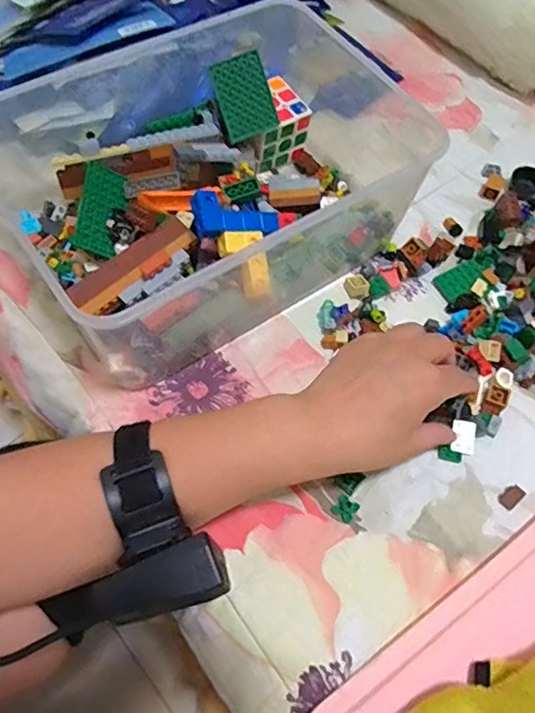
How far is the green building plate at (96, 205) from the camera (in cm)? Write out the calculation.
Edge pixels: (108, 166), (90, 254)
Physical size ≈ 7.5 cm
Size in pixels = √((108 - 90)² + (254 - 166)²) = 90 px
Focal length ≈ 530 px
Distance = focal length · physical size / size in pixels = 530 · 7.5 / 90 = 44.2 cm
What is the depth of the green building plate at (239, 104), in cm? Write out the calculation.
Edge pixels: (231, 57), (255, 138)
Physical size ≈ 7.4 cm
Size in pixels = √((255 - 231)² + (138 - 57)²) = 84 px
Distance = focal length · physical size / size in pixels = 530 · 7.4 / 84 = 46.7 cm
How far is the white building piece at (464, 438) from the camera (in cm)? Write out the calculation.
Edge pixels: (466, 420), (462, 455)
Physical size ≈ 2.6 cm
Size in pixels = √((466 - 462)² + (455 - 420)²) = 35 px
Distance = focal length · physical size / size in pixels = 530 · 2.6 / 35 = 39.4 cm
